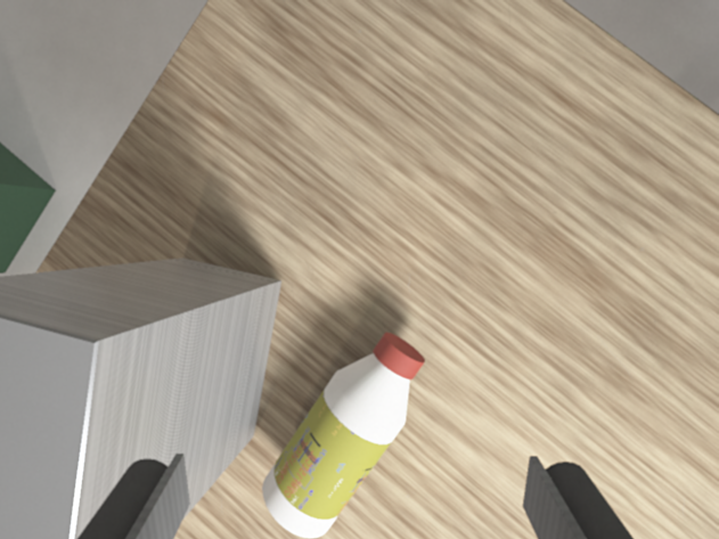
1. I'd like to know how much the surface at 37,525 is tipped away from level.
0 degrees
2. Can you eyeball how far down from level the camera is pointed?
80 degrees
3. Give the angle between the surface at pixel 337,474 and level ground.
17 degrees
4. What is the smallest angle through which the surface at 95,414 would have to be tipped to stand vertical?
1 degree
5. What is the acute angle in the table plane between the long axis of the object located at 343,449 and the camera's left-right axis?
57 degrees
